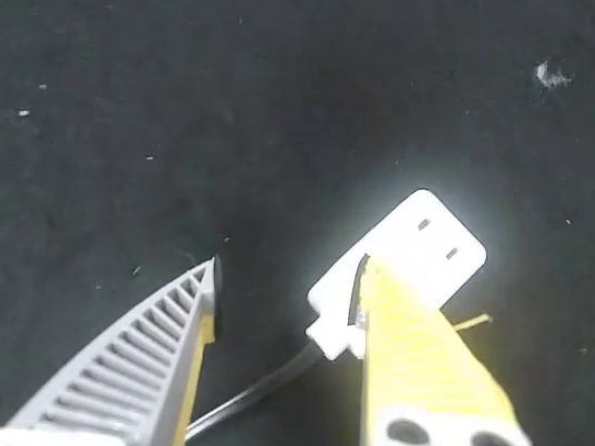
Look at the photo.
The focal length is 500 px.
Q1. From where this photo was taken, how far away is the socket at [417, 246] in cm? Reply in plain English.
A1. The z-distance from the camera to the socket at [417, 246] is 15 centimetres.

Q2. From where this photo was taken, how far away is the surface at [314, 318] in cm? Reply in plain English.
A2. The z-distance from the camera to the surface at [314, 318] is 16 centimetres.

Q3. From where this photo was taken, how far away is the surface at [369, 118] in cm? Reply in plain English.
A3. The z-distance from the camera to the surface at [369, 118] is 19 centimetres.

Q4. From where this photo was taken, how far away is the surface at [558, 210] in cm? Reply in plain English.
A4. The z-distance from the camera to the surface at [558, 210] is 19 centimetres.

